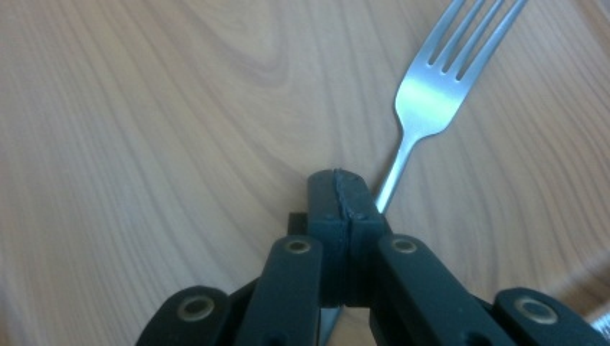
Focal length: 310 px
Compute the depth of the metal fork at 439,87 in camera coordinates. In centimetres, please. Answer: 12.0
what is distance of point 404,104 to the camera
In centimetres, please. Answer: 11.9
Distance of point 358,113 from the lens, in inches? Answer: 4.7
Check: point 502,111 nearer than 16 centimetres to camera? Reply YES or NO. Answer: YES
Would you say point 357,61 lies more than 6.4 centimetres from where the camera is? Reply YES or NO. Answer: YES
